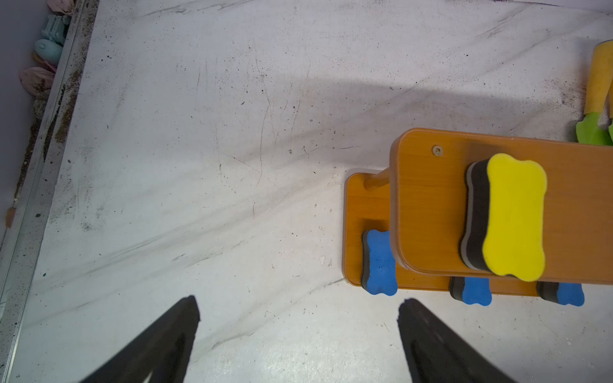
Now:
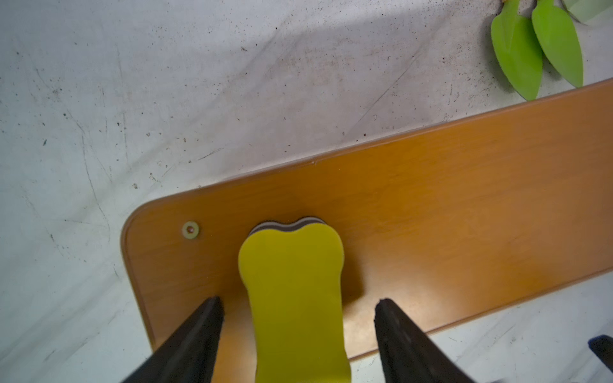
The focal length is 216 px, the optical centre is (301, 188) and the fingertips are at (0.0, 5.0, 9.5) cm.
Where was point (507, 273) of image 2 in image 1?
out of view
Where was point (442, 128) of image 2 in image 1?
[590, 147]
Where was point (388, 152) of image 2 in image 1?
[557, 149]
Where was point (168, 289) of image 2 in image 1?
[416, 181]
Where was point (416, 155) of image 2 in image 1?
[575, 157]
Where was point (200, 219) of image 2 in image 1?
[443, 147]
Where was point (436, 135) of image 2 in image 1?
[588, 150]
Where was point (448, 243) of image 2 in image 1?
[592, 220]
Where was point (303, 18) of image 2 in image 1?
[435, 82]
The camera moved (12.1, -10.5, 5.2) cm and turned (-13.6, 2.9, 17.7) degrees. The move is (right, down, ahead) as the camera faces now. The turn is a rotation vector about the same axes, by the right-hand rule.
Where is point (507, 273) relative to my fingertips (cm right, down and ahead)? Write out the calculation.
In image 1: out of view, so can't triangulate
Estimated depth ≈ 10.9 cm
Right of the camera ≈ 10.5 cm
Down from the camera ≈ 4.0 cm
From the fingertips = (right, down, depth) - fingertips = (10.5, 4.0, 10.9) - (0.0, 5.0, 9.5) = (10.5, -1.0, 1.4) cm
Between the fingers? no
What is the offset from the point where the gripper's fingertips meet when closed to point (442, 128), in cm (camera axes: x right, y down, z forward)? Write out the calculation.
In image 1: (590, 147)
Lens distortion: small
With the camera's turn undone = (590, 147) rotated by (13.6, -2.9, -17.7) degrees = (560, 3)
Shift in y = 3 - 128 = -125 px
Pixels from centre = 3 - 188 = -185 px
Depth = (focal length × move down - pixels from centre × move ahead) / shift = (216 × (-10.5) - (-185) × 5.2) / (-125) = (-2268 - (-962)) / (-125) = -1306 / (-125) = 10.4 cm
Right of the camera = (x - centre x) × depth / focal length = (442 - 301) × 10.4 / 216 = 6.8 cm
Down from the camera = (y - centre y) × depth / focal length = (128 - 188) × 10.4 / 216 = -2.9 cm
From the fingertips = (right, down, depth) - fingertips = (6.8, -2.9, 10.4) - (0.0, 5.0, 9.5) = (6.8, -7.9, 0.9) cm
Between the fingers? no
